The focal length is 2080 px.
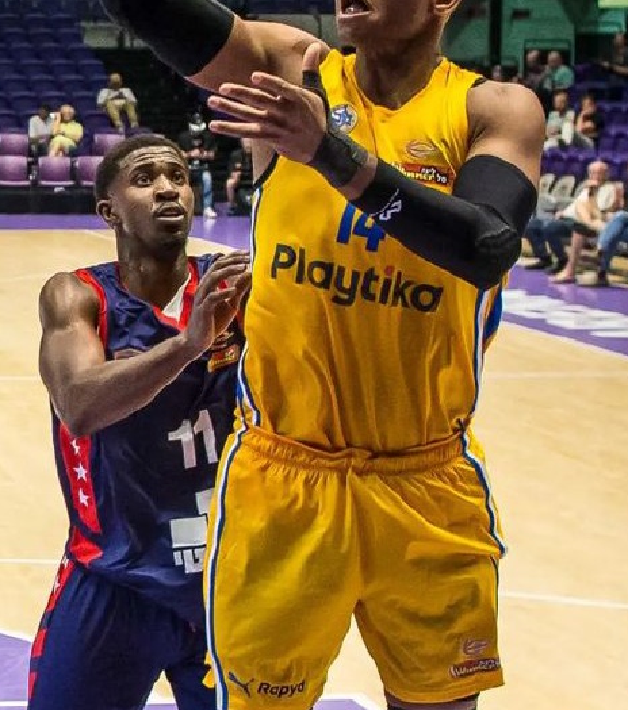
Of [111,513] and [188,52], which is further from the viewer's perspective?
[111,513]

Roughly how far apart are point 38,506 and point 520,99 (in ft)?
19.7

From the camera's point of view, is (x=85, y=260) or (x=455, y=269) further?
(x=85, y=260)

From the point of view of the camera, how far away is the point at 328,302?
11.3 feet

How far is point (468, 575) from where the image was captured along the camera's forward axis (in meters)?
3.57

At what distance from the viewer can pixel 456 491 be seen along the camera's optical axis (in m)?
3.58

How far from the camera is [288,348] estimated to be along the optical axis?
11.4 ft

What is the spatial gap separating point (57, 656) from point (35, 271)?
14819 millimetres

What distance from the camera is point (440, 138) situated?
349 cm

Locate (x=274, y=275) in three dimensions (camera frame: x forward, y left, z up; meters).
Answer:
(3.47, 0.07, 0.13)

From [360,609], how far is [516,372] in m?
9.94

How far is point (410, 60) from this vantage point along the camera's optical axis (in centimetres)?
357

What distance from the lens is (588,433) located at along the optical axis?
11.3 m

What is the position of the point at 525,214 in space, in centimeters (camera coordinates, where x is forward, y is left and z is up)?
(335, -34, 22)

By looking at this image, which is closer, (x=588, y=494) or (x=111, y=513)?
(x=111, y=513)

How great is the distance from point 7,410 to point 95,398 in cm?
807

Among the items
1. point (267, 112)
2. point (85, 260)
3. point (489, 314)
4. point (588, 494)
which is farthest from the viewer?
point (85, 260)

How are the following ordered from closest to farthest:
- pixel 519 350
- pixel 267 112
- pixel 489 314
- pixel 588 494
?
1. pixel 267 112
2. pixel 489 314
3. pixel 588 494
4. pixel 519 350

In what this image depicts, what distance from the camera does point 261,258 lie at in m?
3.50

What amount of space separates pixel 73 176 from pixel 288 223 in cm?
2164

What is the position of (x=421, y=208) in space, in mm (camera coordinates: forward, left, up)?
(3159, -161, 220)

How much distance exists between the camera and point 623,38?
83.2 feet

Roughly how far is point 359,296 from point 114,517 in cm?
87
